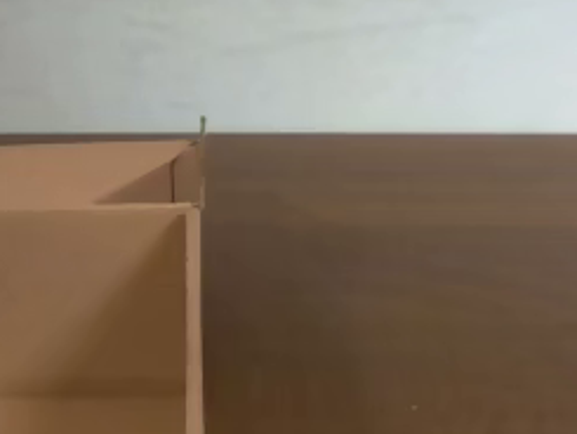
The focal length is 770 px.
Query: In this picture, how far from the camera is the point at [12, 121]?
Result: 0.617 metres
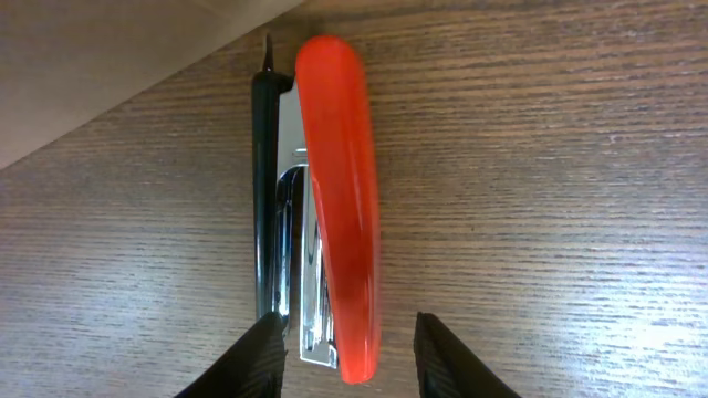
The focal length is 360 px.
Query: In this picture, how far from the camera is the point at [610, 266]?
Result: 0.109 metres
